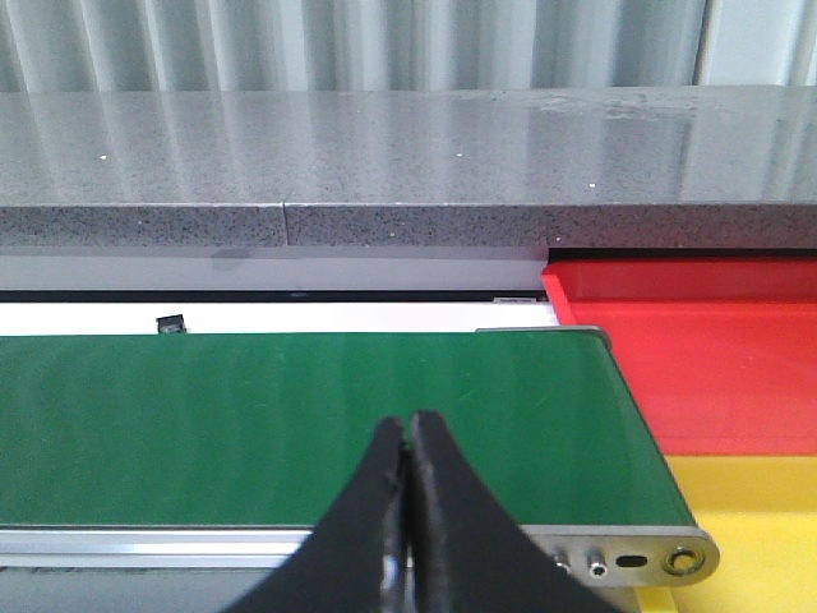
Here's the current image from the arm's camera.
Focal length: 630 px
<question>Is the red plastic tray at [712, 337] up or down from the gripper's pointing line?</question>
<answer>down</answer>
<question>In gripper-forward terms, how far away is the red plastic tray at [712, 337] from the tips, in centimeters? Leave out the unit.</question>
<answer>35.0</answer>
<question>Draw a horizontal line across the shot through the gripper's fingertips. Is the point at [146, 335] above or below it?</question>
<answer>above</answer>
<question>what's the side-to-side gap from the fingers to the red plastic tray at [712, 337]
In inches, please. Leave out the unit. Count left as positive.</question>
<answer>-9.2</answer>
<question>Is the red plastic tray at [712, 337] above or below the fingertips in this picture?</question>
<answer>above</answer>
